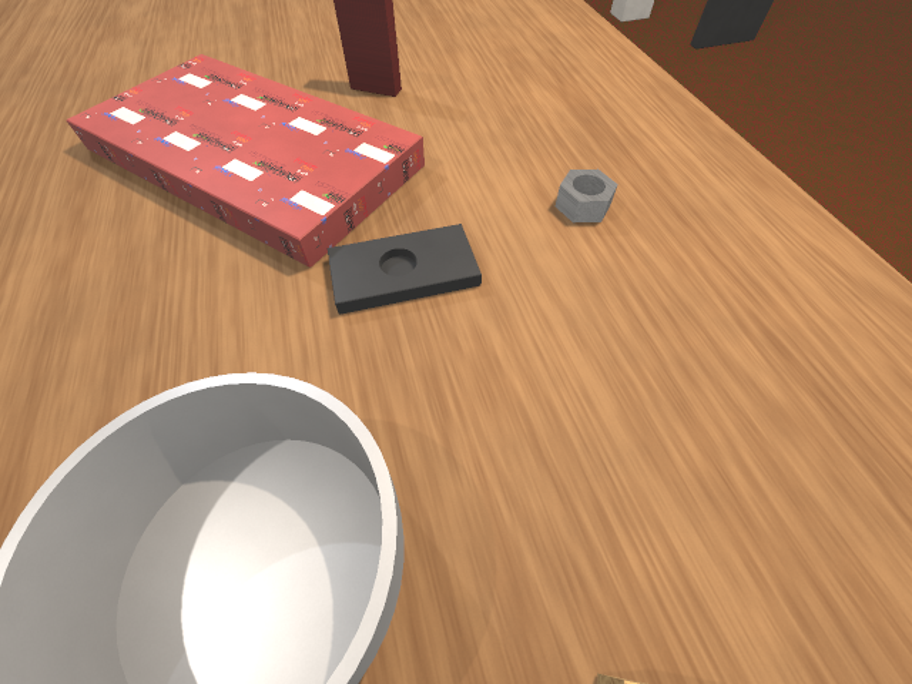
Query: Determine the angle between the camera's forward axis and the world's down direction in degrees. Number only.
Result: 34
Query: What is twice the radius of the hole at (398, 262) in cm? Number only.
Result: 2.2
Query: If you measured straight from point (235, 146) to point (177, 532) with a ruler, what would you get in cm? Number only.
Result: 24.0
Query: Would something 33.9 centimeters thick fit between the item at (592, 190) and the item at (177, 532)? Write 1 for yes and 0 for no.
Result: 0
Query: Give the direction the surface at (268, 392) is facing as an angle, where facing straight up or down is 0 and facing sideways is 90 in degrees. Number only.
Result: 89
